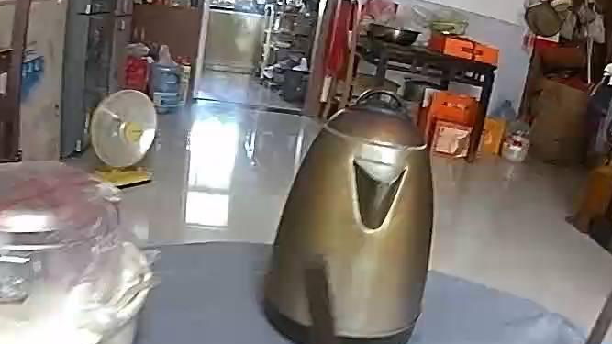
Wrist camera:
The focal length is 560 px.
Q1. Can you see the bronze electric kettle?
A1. yes

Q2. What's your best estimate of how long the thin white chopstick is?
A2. No thin white chopstick in view, so I can't say.

